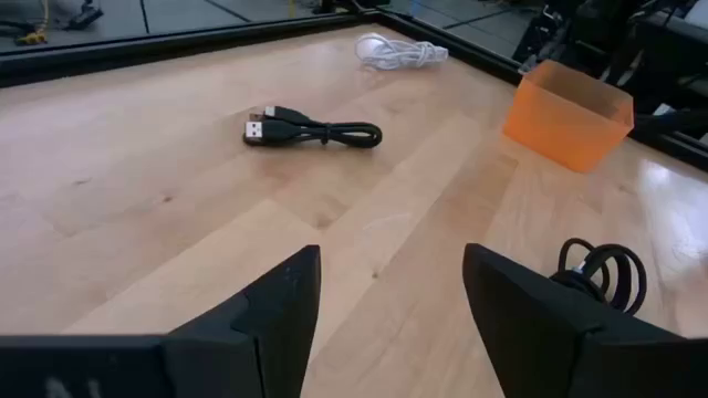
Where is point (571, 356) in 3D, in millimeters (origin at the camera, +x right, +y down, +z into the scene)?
(36, 26, 60)

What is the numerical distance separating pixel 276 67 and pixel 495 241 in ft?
1.016

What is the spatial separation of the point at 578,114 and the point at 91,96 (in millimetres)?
463

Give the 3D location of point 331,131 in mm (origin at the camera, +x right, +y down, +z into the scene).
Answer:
(-22, -62, 314)

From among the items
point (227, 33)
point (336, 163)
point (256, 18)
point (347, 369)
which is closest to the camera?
point (347, 369)

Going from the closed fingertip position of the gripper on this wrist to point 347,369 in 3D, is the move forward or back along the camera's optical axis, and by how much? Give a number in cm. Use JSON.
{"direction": "forward", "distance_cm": 6.5}

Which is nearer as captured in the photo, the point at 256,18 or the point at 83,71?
the point at 83,71

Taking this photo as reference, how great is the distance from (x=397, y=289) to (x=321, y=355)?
6.5cm

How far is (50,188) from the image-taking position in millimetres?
209

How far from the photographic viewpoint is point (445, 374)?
0.187 m

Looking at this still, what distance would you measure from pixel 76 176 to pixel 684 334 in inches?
16.89

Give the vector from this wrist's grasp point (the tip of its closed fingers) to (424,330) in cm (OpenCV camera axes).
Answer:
(2.8, 5.4, 9.4)

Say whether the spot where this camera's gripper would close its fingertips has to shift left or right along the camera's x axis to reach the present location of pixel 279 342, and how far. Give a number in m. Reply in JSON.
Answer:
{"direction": "left", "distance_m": 0.025}

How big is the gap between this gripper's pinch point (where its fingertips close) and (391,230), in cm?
15.1

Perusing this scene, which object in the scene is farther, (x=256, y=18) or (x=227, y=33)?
(x=256, y=18)

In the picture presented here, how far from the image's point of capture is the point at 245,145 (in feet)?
0.956

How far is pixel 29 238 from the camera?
18.2cm

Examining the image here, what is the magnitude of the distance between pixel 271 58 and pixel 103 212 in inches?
11.77

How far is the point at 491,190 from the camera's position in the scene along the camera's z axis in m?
0.338

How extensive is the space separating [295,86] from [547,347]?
0.378 meters

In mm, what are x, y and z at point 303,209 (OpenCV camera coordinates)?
(-37, 5, 253)

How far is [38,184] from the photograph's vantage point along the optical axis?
20.9 cm

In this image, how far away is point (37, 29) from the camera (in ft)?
6.525

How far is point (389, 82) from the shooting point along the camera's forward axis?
1.573 feet

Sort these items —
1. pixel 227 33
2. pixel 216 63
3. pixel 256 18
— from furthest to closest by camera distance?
pixel 256 18, pixel 227 33, pixel 216 63

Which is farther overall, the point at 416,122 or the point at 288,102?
the point at 416,122

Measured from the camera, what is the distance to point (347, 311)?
20.0 cm
